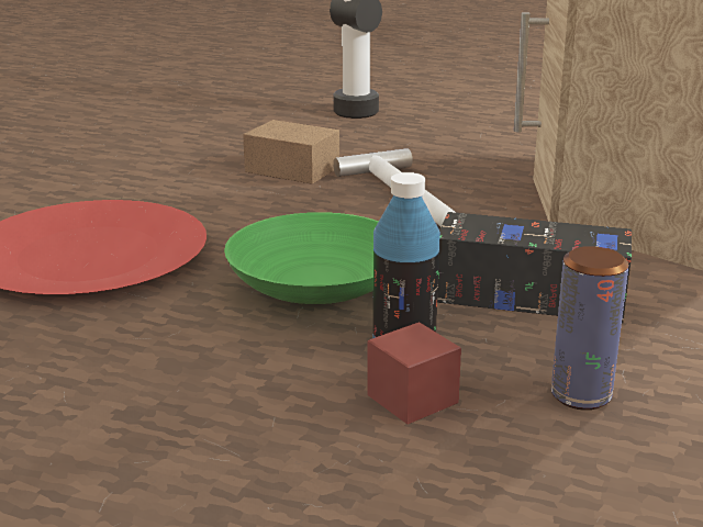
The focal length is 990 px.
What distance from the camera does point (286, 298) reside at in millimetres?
990

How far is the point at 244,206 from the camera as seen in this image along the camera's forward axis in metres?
1.280

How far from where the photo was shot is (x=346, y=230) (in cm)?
113.2

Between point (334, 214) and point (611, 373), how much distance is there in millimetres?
414

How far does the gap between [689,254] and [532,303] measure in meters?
0.228

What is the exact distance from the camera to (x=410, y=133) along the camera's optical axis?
156.9 centimetres

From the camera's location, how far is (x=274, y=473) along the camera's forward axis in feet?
2.519

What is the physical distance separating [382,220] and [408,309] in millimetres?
84

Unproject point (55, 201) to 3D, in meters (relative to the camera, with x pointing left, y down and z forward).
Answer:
(0.381, -0.080, 1.298)

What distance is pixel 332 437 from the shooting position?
81.1 centimetres

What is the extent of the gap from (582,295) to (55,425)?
1.463 ft

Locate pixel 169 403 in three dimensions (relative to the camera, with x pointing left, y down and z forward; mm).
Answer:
(156, 120, 860)

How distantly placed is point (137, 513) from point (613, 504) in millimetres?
349

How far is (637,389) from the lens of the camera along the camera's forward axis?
34.44 inches

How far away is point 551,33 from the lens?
1.222 meters

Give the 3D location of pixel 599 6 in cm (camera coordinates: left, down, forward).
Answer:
(-27.3, -28.4, 108.3)

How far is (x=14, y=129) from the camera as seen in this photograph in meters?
1.586

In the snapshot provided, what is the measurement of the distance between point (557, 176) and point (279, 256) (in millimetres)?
353
